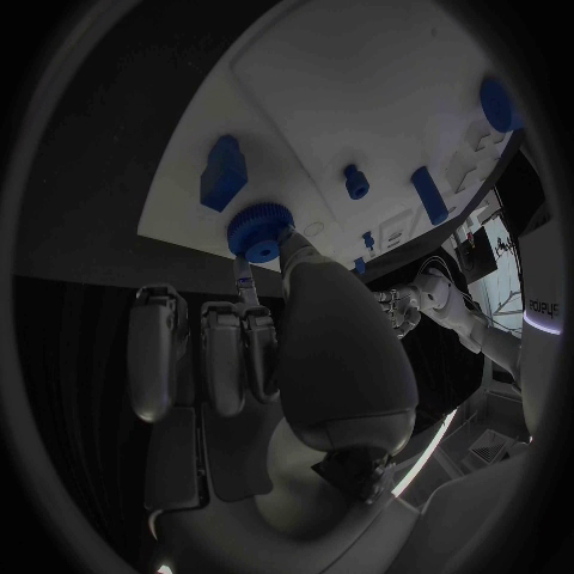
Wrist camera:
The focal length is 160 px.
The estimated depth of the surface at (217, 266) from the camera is 188 millimeters.
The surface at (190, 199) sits 90 millimeters from the camera.
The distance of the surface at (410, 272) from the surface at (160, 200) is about 1439 millimeters.
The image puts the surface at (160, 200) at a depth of 80 millimeters.
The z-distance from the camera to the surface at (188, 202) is 92 millimeters.
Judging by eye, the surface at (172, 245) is 129 millimeters from the camera.
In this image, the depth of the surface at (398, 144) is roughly 70 millimeters.
